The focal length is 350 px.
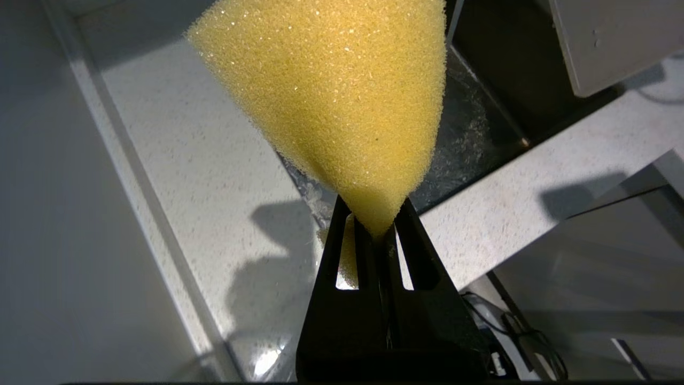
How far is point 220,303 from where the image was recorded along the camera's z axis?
0.386 meters

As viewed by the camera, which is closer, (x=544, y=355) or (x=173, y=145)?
(x=173, y=145)

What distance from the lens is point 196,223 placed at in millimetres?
417

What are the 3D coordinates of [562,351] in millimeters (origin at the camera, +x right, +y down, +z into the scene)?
(635, 446, 993)

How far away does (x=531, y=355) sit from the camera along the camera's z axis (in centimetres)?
110.3

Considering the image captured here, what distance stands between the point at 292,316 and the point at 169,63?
0.382 meters

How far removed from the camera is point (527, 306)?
3.392 ft

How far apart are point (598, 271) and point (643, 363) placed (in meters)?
0.242

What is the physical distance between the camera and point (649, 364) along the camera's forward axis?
0.735m

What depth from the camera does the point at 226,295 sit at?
38.8 centimetres

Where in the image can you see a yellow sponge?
(342, 96)

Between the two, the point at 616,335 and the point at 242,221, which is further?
the point at 616,335

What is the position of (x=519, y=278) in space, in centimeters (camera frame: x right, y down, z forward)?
(50.4, 23.0, 98.4)

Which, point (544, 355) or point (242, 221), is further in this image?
point (544, 355)

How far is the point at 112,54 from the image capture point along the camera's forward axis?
0.487 metres

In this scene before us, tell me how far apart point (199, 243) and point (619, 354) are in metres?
0.955

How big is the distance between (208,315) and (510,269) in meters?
0.896

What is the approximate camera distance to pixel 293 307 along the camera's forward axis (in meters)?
0.384
